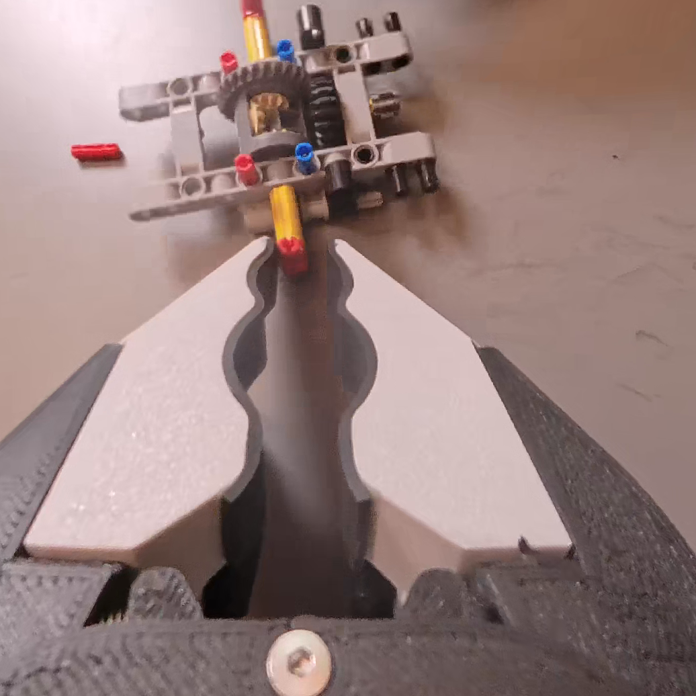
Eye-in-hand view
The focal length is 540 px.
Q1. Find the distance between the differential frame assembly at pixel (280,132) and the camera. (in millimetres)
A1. 140 millimetres

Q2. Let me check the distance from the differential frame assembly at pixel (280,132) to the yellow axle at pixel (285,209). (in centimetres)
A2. 2.1 centimetres

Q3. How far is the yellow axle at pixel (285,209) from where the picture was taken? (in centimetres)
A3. 14.1 centimetres

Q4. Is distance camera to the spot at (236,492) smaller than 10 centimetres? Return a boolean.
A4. true

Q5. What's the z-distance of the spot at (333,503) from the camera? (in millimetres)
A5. 145 millimetres

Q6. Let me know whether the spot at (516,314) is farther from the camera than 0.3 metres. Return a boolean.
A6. false

